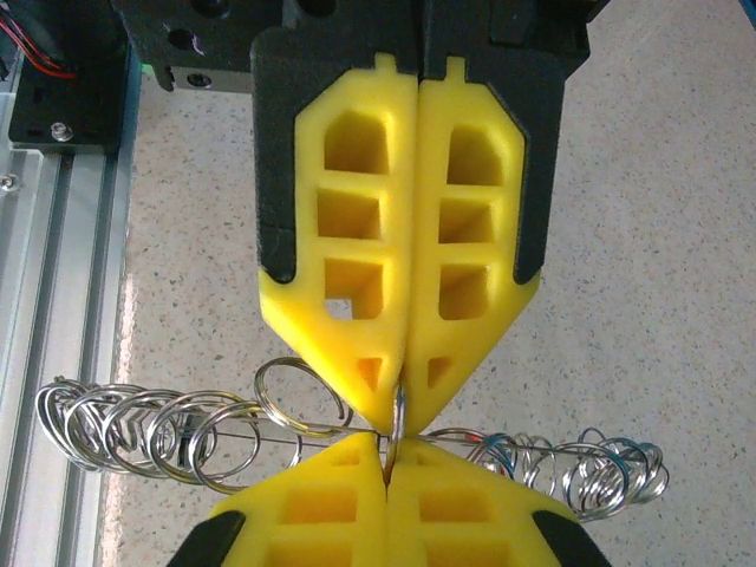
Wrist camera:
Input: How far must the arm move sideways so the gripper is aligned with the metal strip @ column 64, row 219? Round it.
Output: 22 cm left to line up with the metal strip @ column 64, row 219.
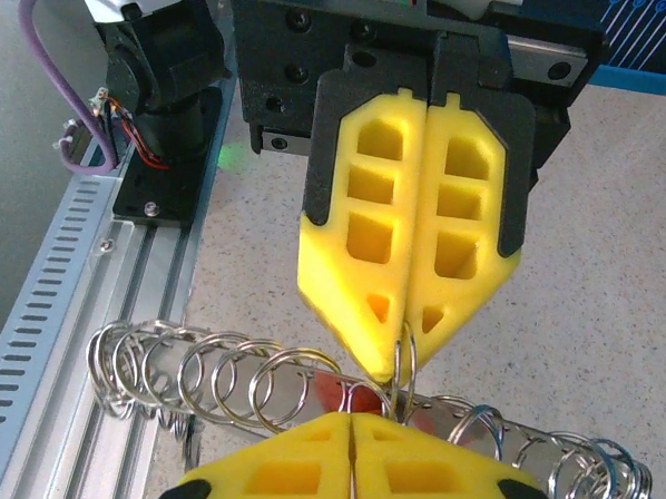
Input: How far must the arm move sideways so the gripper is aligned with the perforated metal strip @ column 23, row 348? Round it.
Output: 24 cm left to line up with the perforated metal strip @ column 23, row 348.
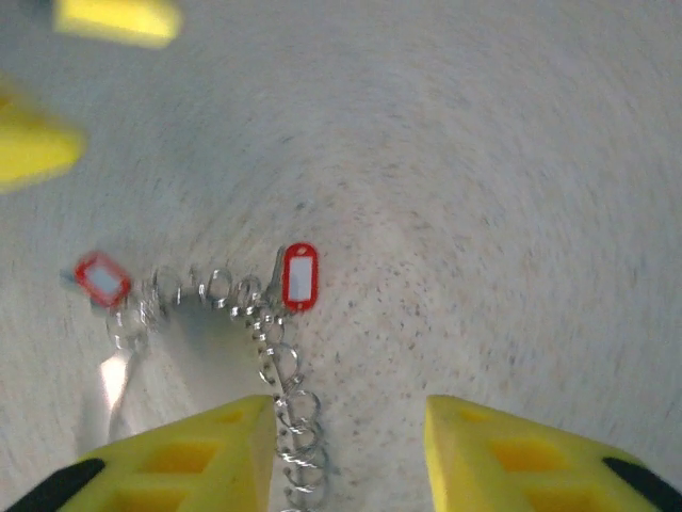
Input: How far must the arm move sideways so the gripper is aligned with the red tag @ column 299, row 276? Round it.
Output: 3 cm left to line up with the red tag @ column 299, row 276.
